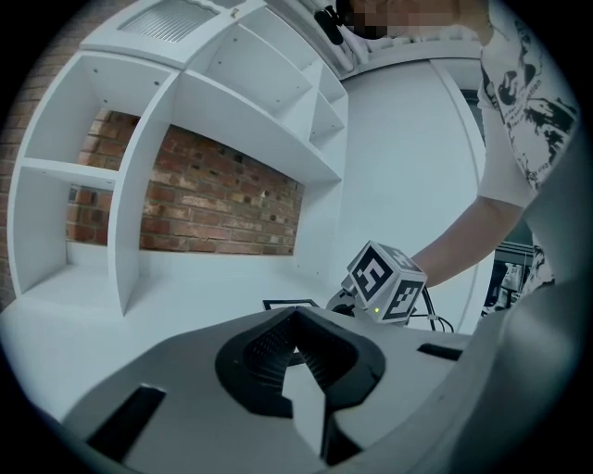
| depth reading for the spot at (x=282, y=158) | 53.8 centimetres. |
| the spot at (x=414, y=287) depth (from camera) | 13.1 centimetres. |
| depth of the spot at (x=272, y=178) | 73.7 centimetres. |
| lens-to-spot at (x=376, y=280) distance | 14.6 centimetres. |
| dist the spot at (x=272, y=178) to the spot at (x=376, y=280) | 73.1 centimetres. |
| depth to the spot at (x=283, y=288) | 50.6 centimetres. |
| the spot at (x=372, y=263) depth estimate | 16.0 centimetres. |
